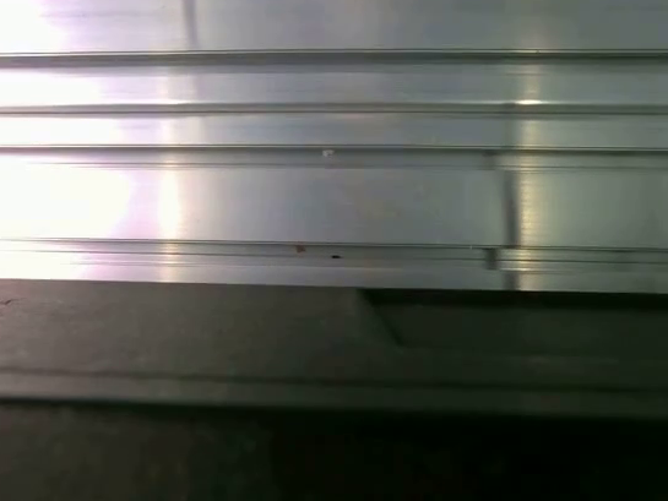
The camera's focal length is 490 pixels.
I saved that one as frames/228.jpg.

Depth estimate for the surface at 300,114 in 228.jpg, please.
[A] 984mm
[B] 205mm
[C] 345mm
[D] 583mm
B

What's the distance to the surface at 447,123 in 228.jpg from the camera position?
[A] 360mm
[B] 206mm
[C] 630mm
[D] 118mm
B

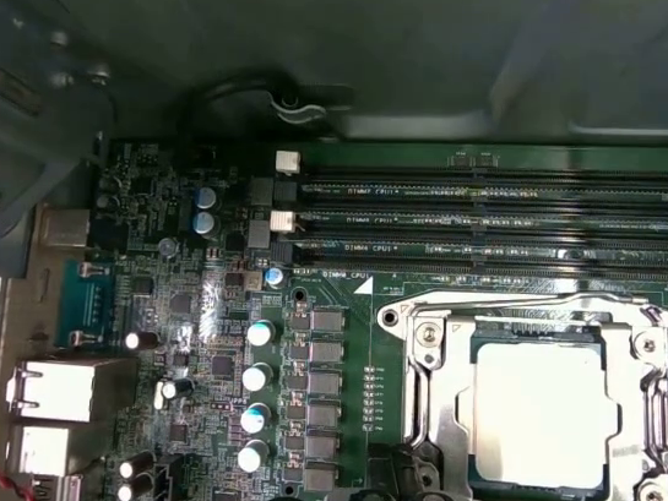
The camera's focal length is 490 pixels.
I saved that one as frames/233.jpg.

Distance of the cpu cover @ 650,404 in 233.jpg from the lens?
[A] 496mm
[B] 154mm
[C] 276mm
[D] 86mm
B

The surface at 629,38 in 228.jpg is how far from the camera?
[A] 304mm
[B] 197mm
B

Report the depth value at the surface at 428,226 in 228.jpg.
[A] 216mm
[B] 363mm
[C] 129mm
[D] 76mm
A

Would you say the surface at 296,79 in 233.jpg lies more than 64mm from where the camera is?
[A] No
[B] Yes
B

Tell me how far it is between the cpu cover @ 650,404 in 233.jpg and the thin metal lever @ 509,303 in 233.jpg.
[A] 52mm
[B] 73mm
A

